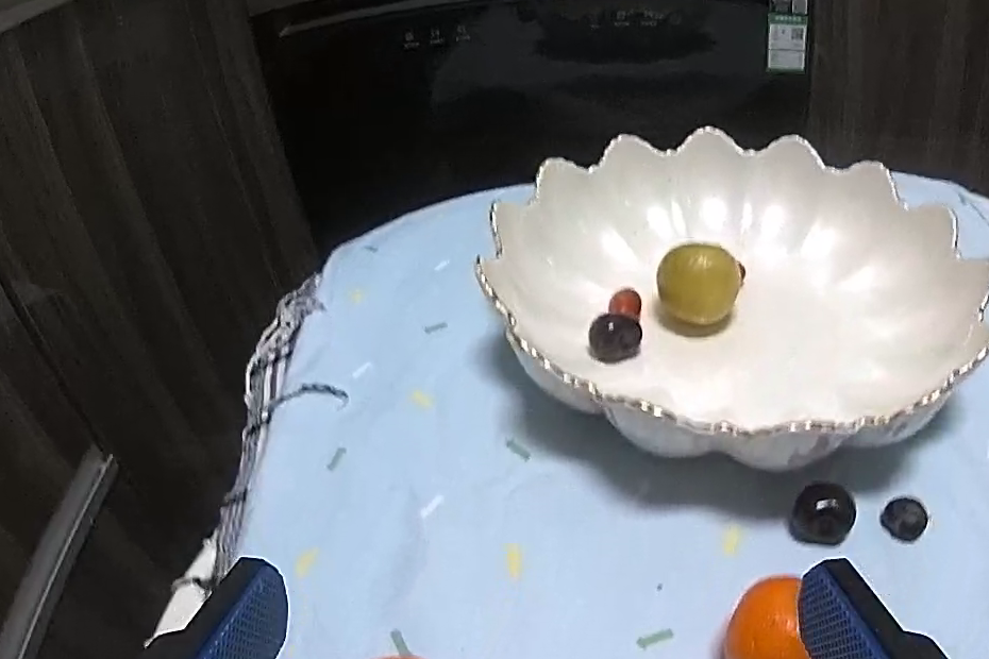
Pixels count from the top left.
[request] Which way must the white bowl near (x=854, y=333) move to reach the pale blue cloth near (x=470, y=520), left or right?
[reply] left
[request] Is the green fruit near (x=700, y=280) too wide for a 2 cm grip? Yes or no?
[reply] yes
[request] In the photo, is the white bowl near (x=854, y=333) further right or further left than the green fruit near (x=700, y=280)?
[reply] right
[request] In the image, should the white bowl near (x=854, y=333) move up or down to reach the pale blue cloth near (x=470, y=520)?
[reply] down
[request] Tell me whether the green fruit near (x=700, y=280) needs to go down or up in the image to reach the pale blue cloth near (x=470, y=520).
[reply] down
